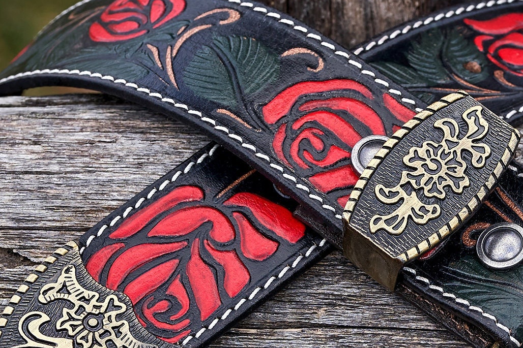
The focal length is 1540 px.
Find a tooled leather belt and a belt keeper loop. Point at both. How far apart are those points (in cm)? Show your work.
Tooled leather belt: pixel (411, 221), depth: about 34.0 cm
Belt keeper loop: pixel (423, 184), depth: about 34.2 cm
Gap across the image: about 0.9 cm
Depth gap = 34.2 - 34.0 = 0.2 cm
Straight-line distance = sqrt(gap across the image^2 + depth gap^2) = sqrt(0.9^2 + 0.2^2) = 0.9 cm
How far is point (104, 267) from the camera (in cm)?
35.5
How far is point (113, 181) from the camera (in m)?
0.37
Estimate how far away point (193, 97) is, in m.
0.37
